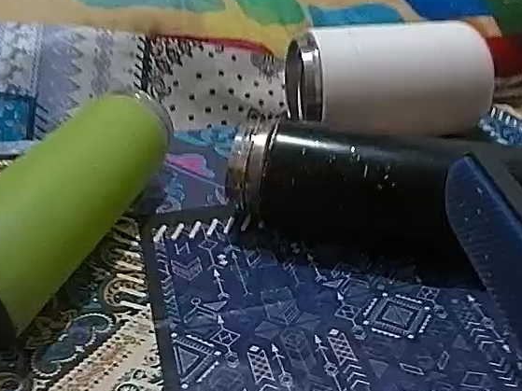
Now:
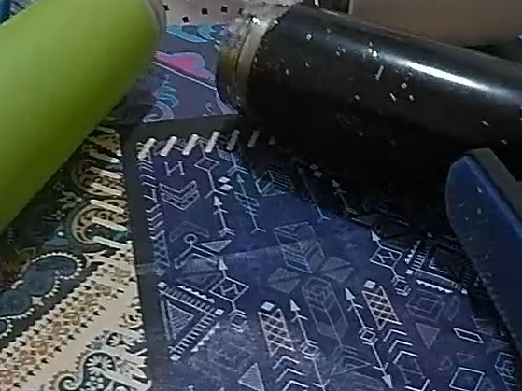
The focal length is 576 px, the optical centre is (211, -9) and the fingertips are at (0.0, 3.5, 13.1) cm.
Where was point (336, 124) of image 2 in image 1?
[318, 205]
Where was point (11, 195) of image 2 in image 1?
[57, 272]
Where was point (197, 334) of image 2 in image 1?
[201, 369]
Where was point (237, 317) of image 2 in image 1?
[231, 356]
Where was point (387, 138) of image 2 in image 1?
[358, 212]
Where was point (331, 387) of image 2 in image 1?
out of view
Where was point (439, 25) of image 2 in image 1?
[406, 122]
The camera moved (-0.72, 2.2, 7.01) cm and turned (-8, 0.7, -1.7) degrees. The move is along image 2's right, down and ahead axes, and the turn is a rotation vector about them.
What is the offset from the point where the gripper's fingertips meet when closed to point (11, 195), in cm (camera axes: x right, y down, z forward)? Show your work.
Match in image 1: (57, 272)
Lens distortion: too large to triangulate
Estimated depth ≈ 18.5 cm
Right of the camera ≈ -7.0 cm
Down from the camera ≈ 7.2 cm
From the fingertips = (right, down, depth) - fingertips = (-7.0, 7.2, 18.5) - (0.0, 3.5, 13.1) = (-7.0, 3.7, 5.4) cm
Would the fingertips close on that exact spot? no
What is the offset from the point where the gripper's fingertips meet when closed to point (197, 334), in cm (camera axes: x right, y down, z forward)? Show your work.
Match in image 1: (201, 369)
Lens distortion: too large to triangulate
Estimated depth ≈ 16.8 cm
Right of the camera ≈ -0.5 cm
Down from the camera ≈ 11.5 cm
From the fingertips = (right, down, depth) - fingertips = (-0.5, 11.5, 16.8) - (0.0, 3.5, 13.1) = (-0.5, 8.0, 3.7) cm
Would the fingertips close on that exact spot? no
